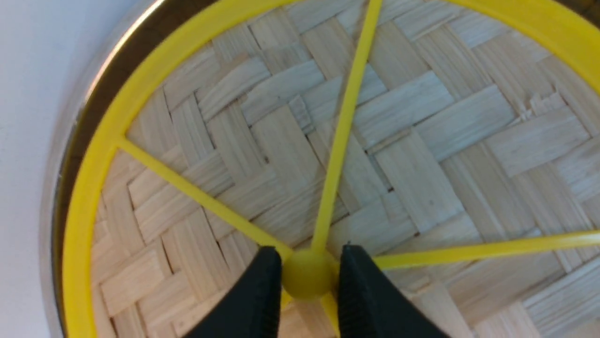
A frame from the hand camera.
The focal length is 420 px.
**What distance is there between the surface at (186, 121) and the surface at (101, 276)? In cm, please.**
About 6.4 centimetres

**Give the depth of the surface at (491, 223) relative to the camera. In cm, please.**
About 12.6 centimetres

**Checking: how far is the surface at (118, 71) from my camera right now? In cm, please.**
About 17.2 centimetres

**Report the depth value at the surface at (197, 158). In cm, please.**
About 15.3 centimetres

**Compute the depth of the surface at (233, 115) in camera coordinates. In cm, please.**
About 15.3 centimetres

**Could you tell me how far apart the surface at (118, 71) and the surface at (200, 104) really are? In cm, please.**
About 4.3 centimetres

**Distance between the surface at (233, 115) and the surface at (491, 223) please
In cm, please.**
About 9.2 centimetres

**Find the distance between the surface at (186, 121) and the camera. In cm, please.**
About 15.6 centimetres

